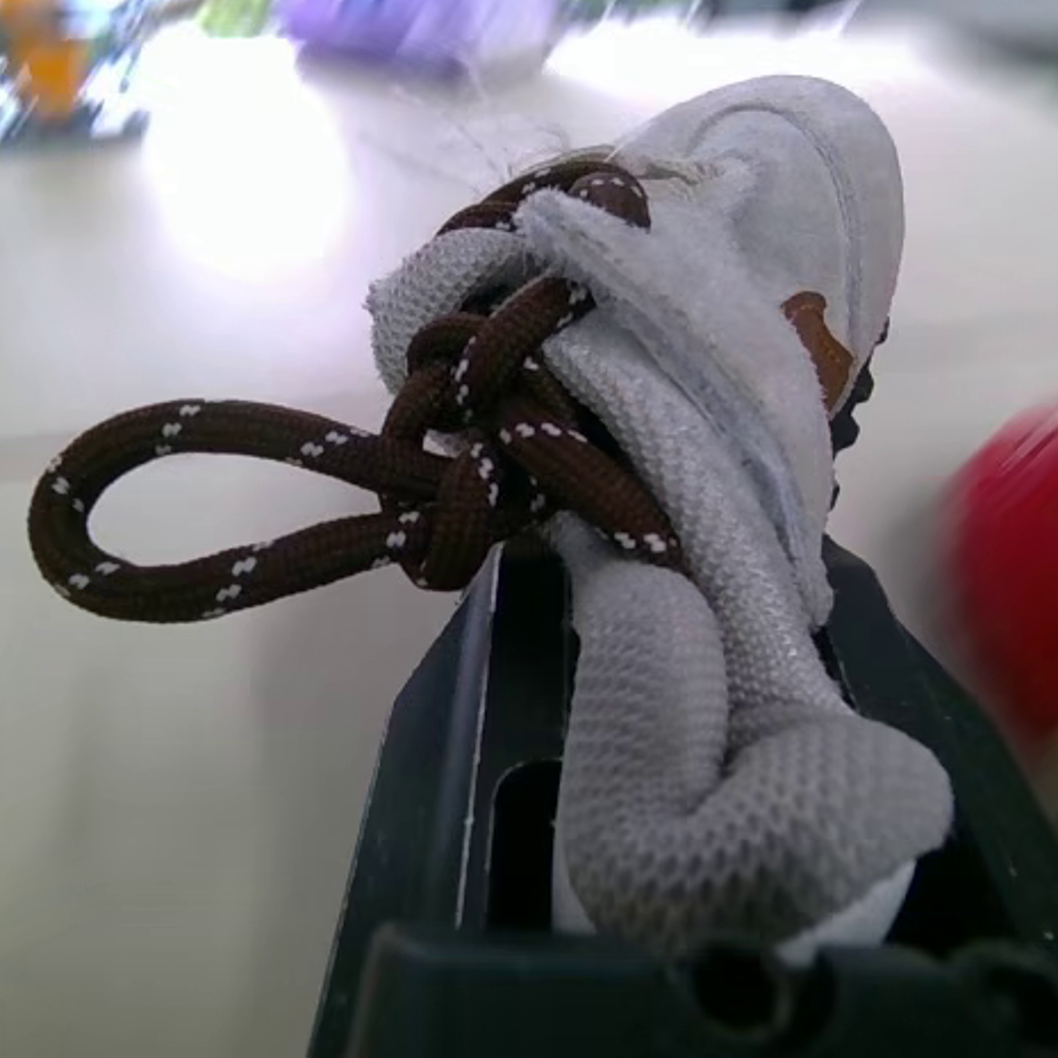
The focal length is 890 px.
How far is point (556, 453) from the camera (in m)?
0.068
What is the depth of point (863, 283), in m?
0.113
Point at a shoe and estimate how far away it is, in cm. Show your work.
Location: (629, 342)
Edges: (47, 576), (827, 512)
Apparent size = √((827 - 47)² + (576 - 512)²) = 783 px
Physical size ≈ 6.4 cm
Depth = focal length · physical size / apparent size = 890 · 6.4 / 783 = 7.3 cm
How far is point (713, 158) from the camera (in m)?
0.113
